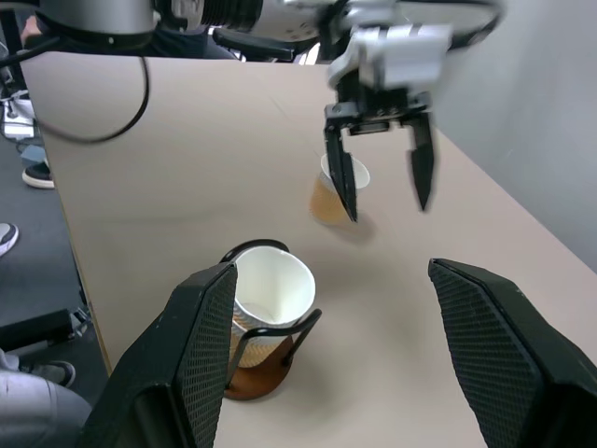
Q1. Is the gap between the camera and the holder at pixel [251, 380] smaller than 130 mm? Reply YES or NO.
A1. NO

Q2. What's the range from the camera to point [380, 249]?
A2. Roughly 52 cm.

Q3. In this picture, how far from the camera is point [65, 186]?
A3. Roughly 42 cm.

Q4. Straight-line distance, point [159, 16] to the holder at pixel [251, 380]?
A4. That's roughly 31 cm.

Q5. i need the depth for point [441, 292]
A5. It's roughly 10 cm from the lens.

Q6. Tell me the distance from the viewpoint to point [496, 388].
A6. Roughly 7 cm.

